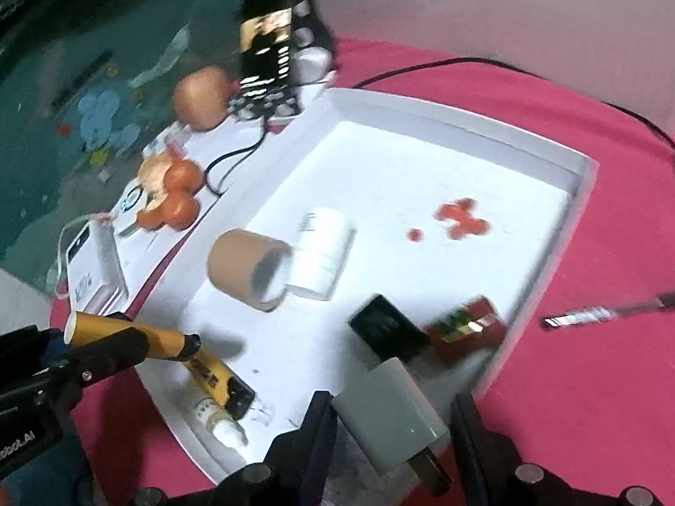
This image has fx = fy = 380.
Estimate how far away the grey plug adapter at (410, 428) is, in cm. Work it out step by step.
True size: about 2.4 cm
Endpoints: (367, 459), (436, 411)
Apparent size = sqrt((436 - 367)^2 + (459 - 411)^2) = 84 px
Distance from the camera = focal length * true size / apparent size = 380 * 2.4 / 84 = 10.9 cm
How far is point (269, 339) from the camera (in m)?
0.27
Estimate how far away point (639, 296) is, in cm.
21.0
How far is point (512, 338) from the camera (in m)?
0.18
